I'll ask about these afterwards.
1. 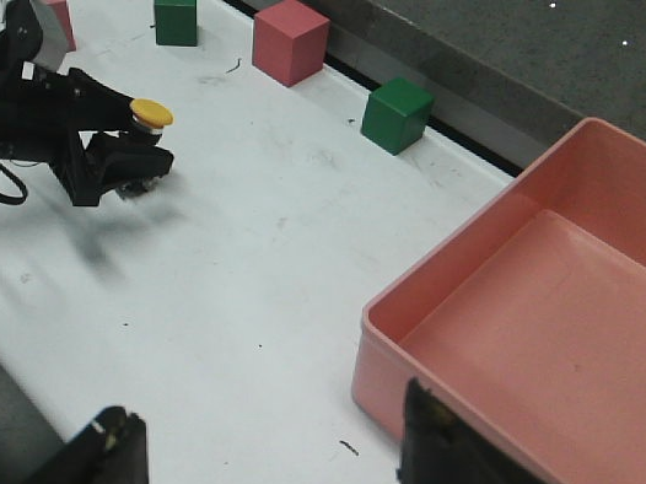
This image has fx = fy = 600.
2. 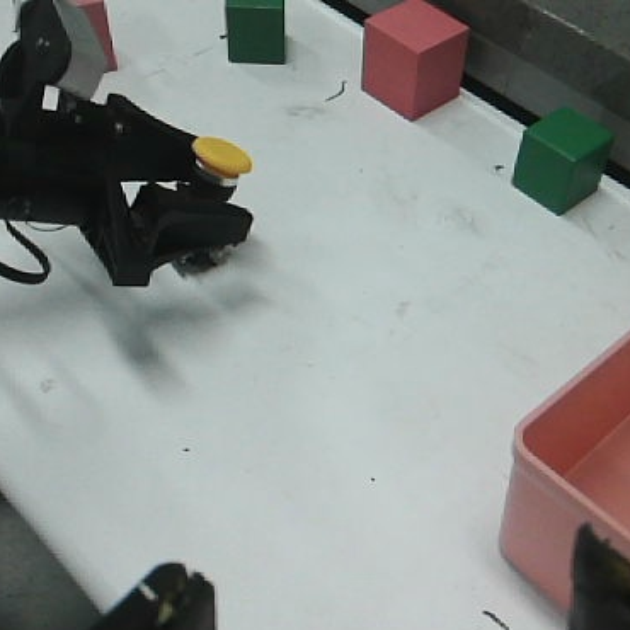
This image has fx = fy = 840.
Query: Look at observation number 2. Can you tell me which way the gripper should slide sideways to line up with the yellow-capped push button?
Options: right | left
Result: left
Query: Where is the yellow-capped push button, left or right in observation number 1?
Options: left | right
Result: left
